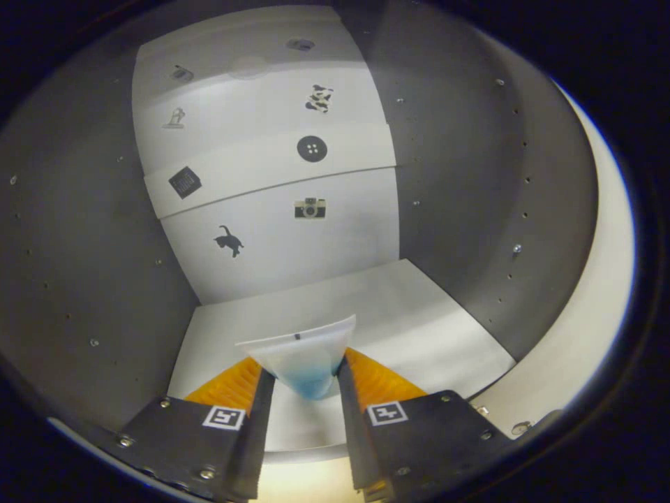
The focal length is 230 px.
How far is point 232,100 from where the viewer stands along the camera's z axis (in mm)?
216

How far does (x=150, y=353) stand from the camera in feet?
0.527

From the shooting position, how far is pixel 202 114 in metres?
0.212

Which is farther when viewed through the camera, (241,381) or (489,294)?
(489,294)

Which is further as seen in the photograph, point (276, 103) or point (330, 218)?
point (330, 218)

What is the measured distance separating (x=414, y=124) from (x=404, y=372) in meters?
0.315

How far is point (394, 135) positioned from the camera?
28.7cm

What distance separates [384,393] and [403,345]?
145 mm

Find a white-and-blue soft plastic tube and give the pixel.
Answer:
(303,356)

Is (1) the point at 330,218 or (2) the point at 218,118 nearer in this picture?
(2) the point at 218,118

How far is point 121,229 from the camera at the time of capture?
0.165 metres

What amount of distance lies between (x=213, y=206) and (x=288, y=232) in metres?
0.115

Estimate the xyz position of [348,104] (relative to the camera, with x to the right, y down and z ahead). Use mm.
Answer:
(28, -241, 264)

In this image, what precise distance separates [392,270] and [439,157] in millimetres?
211

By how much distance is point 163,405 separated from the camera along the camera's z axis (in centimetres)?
5.2

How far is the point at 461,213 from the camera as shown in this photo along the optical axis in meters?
0.219

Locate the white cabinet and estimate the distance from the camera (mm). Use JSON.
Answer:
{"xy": [412, 307], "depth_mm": 271}

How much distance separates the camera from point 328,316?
277mm

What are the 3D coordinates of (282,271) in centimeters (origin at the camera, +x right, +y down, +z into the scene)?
(-8.1, 3.5, 34.6)
